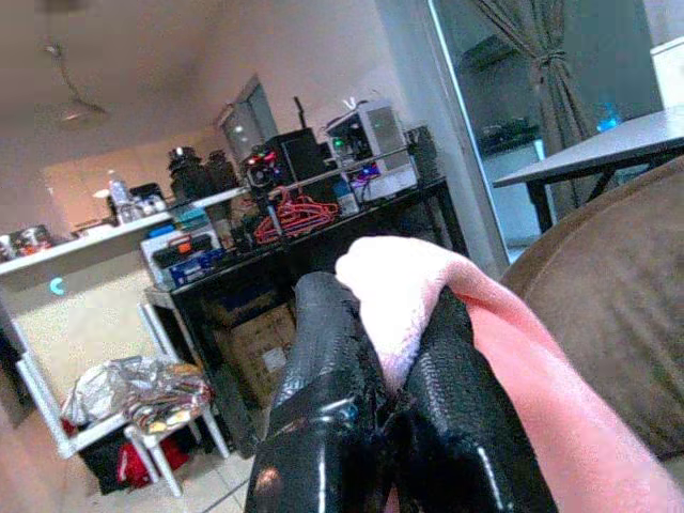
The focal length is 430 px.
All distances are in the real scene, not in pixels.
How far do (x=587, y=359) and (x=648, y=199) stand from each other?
0.230 metres

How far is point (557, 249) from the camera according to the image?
0.591 metres

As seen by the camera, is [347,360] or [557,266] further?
[557,266]

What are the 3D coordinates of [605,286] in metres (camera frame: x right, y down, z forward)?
(0.336, 0.044, 0.552)

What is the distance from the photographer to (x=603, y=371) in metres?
0.537

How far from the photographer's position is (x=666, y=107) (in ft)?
3.913

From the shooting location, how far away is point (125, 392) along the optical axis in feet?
4.869

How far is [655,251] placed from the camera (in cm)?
54.4

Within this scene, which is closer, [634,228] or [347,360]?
[347,360]

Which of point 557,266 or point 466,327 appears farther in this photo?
point 557,266

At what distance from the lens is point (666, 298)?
1.741ft

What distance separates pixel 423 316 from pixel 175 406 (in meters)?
1.565

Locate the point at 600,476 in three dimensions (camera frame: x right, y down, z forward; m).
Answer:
(0.054, 0.047, 0.090)

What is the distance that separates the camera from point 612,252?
0.562m

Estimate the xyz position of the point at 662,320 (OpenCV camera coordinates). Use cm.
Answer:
(39.1, 8.3, 53.0)

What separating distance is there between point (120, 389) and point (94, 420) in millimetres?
259

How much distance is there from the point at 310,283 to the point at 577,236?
60.1 cm

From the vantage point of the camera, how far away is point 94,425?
5.299ft

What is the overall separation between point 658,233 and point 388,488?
630 mm

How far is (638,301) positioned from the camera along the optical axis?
1.770 ft

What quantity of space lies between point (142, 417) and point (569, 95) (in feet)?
6.157
